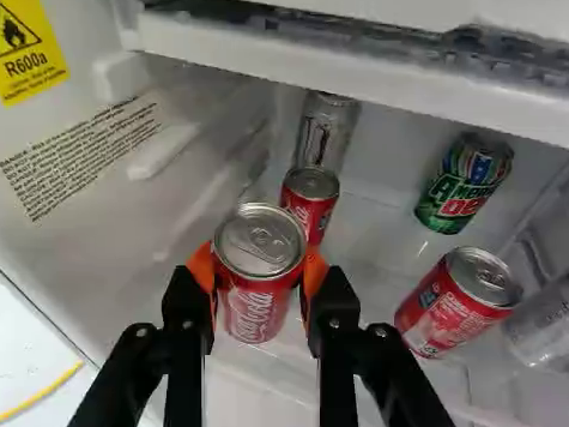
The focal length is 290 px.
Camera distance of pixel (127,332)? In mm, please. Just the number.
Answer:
119
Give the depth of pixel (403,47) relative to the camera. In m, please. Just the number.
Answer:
0.109
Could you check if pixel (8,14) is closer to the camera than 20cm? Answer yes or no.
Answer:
Yes.
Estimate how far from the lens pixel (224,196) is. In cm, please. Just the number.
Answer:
32.1
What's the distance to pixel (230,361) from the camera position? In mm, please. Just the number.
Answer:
418
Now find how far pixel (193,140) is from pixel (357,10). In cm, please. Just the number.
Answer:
16.4
